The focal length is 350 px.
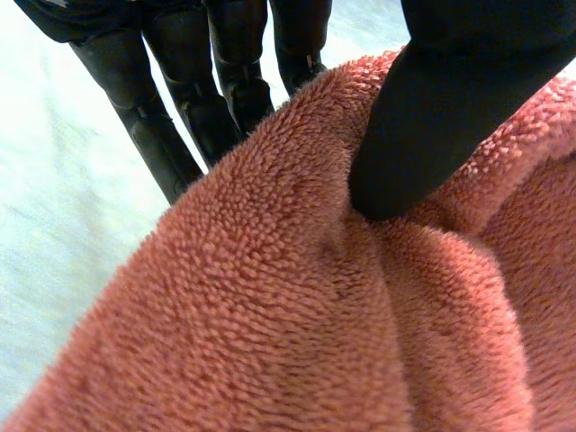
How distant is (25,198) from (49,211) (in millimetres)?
37

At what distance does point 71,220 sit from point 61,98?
0.223m

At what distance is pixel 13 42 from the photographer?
58.8 cm

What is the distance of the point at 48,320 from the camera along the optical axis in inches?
19.15

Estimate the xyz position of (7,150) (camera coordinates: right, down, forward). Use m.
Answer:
(-0.426, -0.104, 0.530)

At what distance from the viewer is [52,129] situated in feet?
1.885

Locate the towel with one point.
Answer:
(297, 306)

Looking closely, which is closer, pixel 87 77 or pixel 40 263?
pixel 40 263

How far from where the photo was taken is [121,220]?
1.915ft

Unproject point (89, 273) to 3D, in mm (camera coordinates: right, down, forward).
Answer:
(-303, 82, 533)

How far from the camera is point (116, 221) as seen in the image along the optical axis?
0.579m

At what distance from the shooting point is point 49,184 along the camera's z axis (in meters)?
0.544

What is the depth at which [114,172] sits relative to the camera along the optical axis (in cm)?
60.5

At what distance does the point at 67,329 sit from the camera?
1.621 ft

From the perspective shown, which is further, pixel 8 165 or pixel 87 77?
pixel 87 77

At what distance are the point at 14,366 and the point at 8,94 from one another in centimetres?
41.3

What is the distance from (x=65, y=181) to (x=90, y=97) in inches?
6.74
